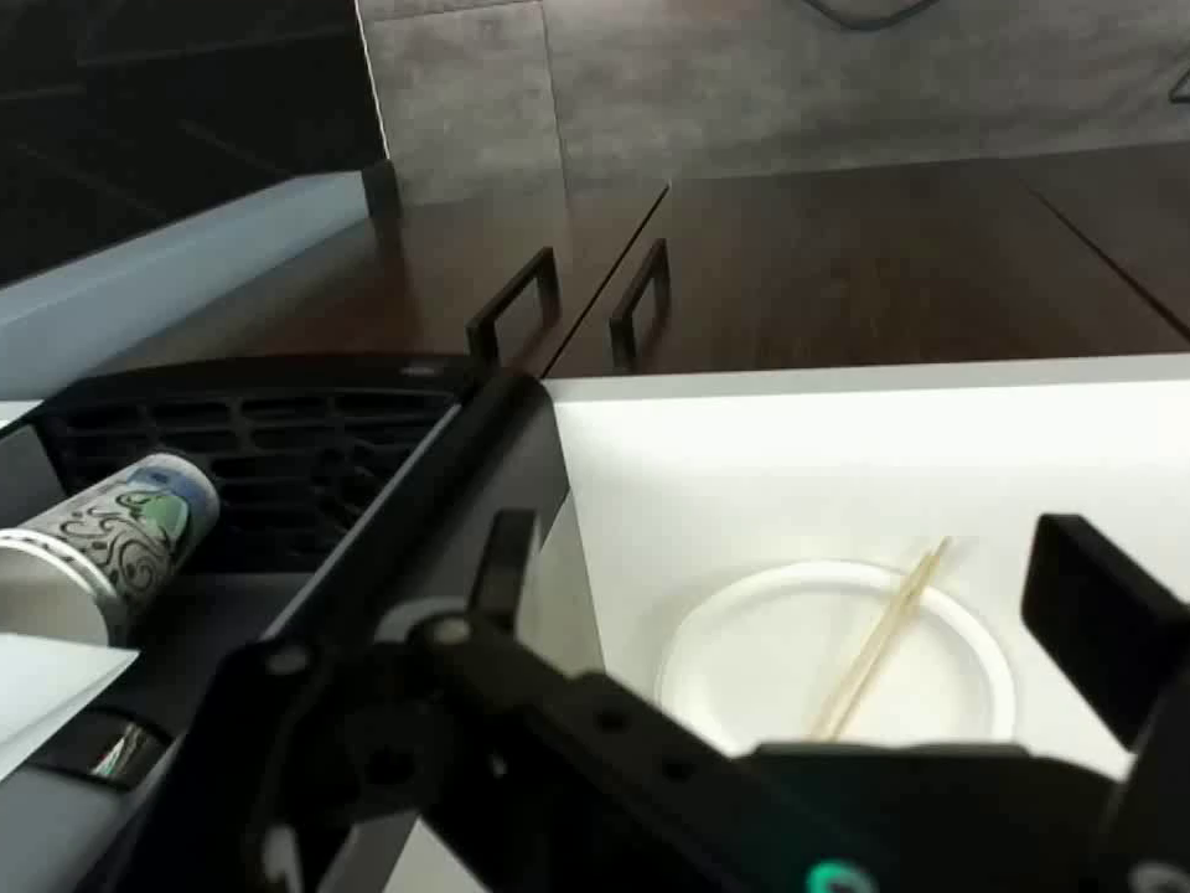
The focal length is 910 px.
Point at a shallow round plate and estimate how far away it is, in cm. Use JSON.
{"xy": [765, 643], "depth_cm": 60.3}
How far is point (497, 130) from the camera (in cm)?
144.2
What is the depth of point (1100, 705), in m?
0.136
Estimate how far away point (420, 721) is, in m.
0.112
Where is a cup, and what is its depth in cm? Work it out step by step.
Location: (65, 574)
Edges: (64, 501), (129, 633)
Size in pixels = √((129 - 64)² + (633 - 501)²) = 147 px
Real size ≈ 8.0 cm
Distance = focal length × real size / size in pixels = 910 × 8.0 / 147 = 49.5 cm
